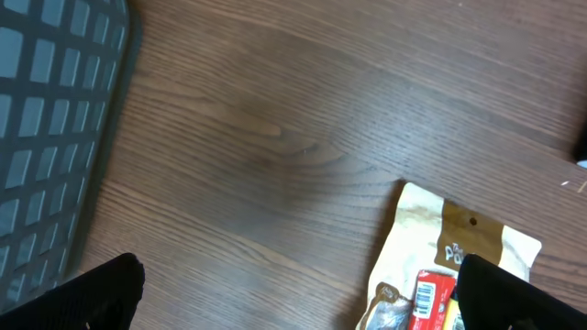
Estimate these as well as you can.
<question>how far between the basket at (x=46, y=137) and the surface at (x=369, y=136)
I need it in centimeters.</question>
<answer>roughly 26.4cm</answer>
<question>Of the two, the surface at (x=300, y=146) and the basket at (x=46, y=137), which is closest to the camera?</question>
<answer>The basket at (x=46, y=137).</answer>
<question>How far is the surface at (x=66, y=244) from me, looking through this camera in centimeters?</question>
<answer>It's 29.1cm away.</answer>
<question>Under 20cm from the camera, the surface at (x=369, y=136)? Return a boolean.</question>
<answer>false</answer>
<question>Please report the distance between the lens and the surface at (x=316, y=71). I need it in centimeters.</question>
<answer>Maybe 28.9cm.</answer>
